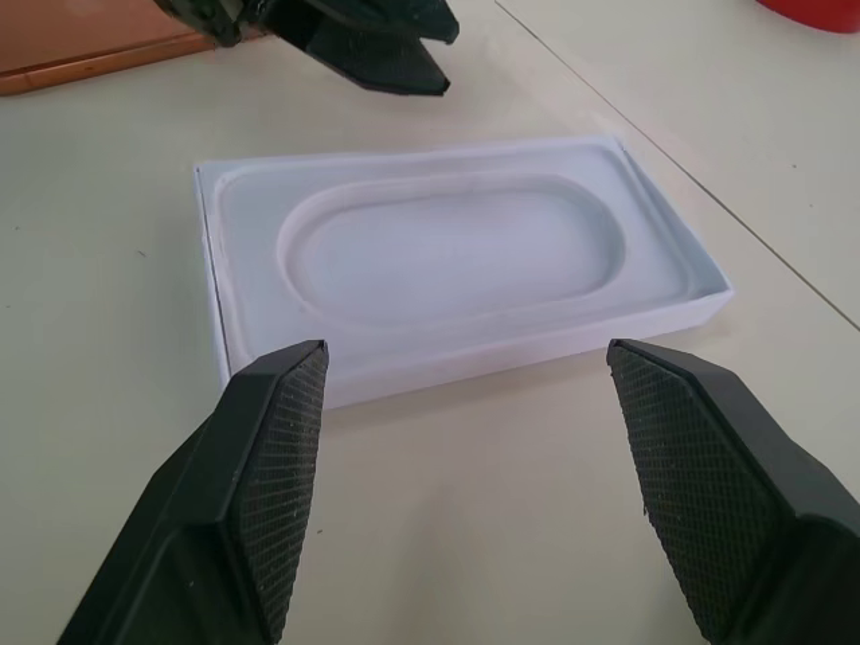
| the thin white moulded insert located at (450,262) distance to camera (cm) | 20 |
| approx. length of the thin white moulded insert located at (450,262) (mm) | 184 |
